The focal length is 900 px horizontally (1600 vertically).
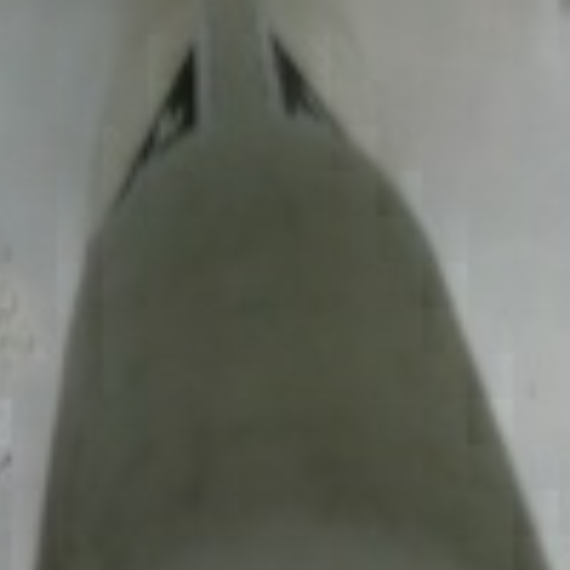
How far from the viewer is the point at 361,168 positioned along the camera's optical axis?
0.09 meters

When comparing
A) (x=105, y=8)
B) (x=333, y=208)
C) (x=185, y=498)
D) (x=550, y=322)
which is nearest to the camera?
(x=185, y=498)

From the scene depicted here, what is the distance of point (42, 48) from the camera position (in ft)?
0.46

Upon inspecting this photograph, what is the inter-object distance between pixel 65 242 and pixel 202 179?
70 millimetres

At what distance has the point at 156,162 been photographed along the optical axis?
9.3 cm

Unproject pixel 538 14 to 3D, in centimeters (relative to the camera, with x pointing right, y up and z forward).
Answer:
(3.9, 2.4, 14.6)

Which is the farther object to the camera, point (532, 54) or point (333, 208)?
point (532, 54)

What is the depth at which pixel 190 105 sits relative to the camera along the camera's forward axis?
0.10 metres

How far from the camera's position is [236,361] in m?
0.07

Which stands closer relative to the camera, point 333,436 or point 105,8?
point 333,436

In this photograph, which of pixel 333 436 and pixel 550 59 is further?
pixel 550 59

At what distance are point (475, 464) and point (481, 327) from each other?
94 mm

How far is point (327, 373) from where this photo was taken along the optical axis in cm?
6.4

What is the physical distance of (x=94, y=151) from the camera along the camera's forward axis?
0.470 ft

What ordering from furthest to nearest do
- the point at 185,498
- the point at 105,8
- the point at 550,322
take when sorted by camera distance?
the point at 550,322 > the point at 105,8 > the point at 185,498

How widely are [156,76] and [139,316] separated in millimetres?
47

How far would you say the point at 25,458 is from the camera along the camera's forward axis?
0.16 metres

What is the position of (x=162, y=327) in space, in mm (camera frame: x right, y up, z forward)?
(-10, -2, 70)

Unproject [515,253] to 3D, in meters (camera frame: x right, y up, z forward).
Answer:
(0.038, 0.003, 0.156)

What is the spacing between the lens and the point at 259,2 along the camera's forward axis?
123mm

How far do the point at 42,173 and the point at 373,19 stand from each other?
0.06 meters

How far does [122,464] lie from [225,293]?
0.040 feet
